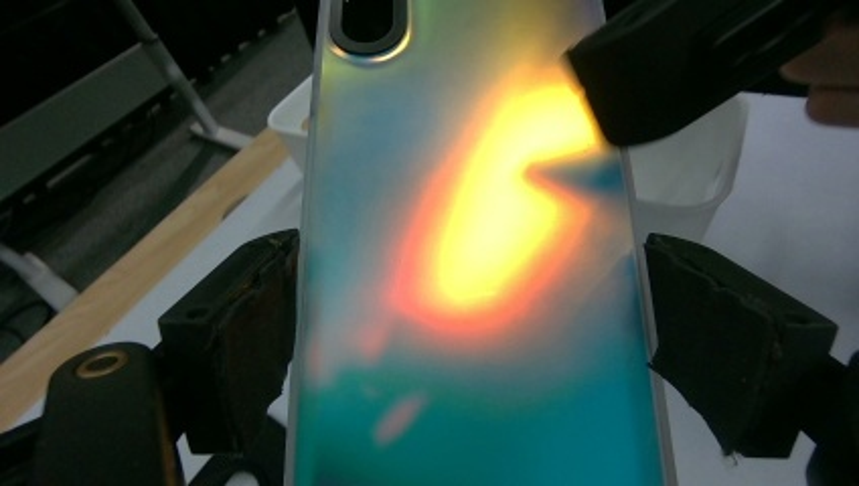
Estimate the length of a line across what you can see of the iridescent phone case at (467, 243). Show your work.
True size ≈ 6.4 cm
Edges: (302, 243), (631, 243)
Size in pixels = 631 − 302 = 329 px
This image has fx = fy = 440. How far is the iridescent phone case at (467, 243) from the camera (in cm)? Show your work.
Depth = focal length × true size / size in pixels = 440 × 6.4 / 329 = 8.6 cm
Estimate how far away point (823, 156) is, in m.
0.30
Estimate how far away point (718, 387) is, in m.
0.07
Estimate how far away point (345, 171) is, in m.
0.09
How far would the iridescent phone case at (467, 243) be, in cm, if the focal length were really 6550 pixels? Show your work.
Depth = focal length × true size / size in pixels = 6550 × 6.4 / 329 = 127.4 cm
